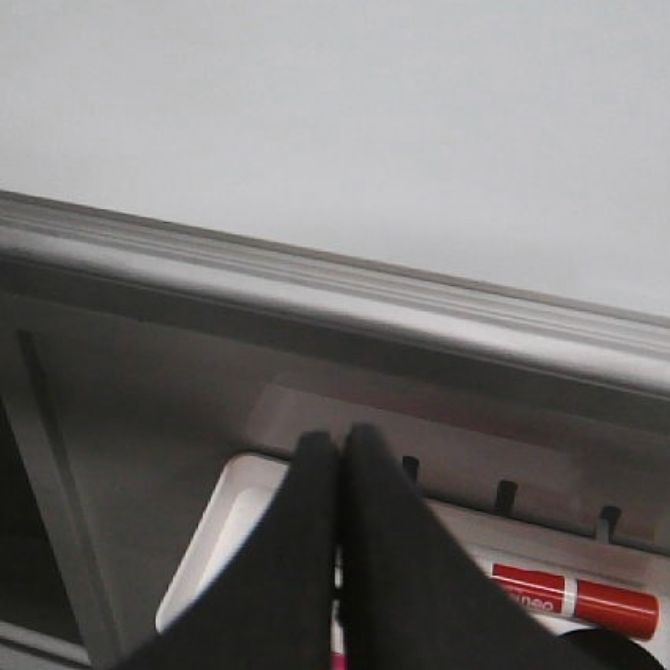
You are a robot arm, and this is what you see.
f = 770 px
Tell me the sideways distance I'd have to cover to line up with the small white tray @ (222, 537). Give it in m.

Left: 0.05 metres

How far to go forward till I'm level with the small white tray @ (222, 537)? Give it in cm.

17 centimetres

